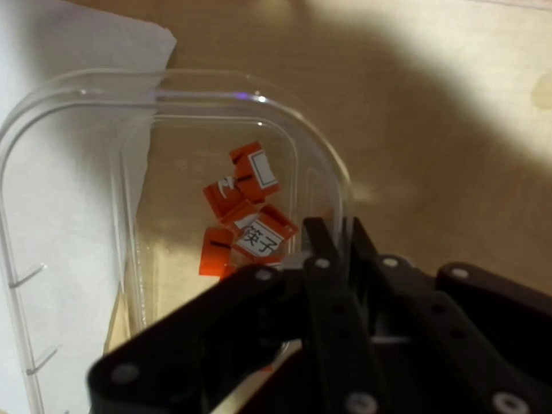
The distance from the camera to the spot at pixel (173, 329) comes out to 9.7 centimetres.
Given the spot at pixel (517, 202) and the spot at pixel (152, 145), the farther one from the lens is the spot at pixel (152, 145).
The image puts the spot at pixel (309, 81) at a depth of 24.7 centimetres.
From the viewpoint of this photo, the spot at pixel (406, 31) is 23.5 centimetres away.
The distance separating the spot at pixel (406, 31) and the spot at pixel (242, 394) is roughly 23.6 centimetres.
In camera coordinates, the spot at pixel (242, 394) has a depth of 26.6 centimetres.
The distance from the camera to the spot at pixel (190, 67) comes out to 26.1 centimetres.
